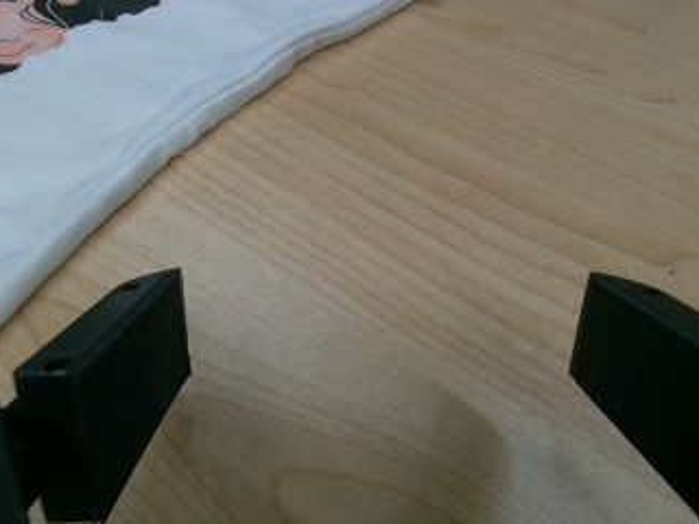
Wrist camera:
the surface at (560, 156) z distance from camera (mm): 179
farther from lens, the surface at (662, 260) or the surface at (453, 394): surface at (662, 260)
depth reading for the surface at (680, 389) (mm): 71
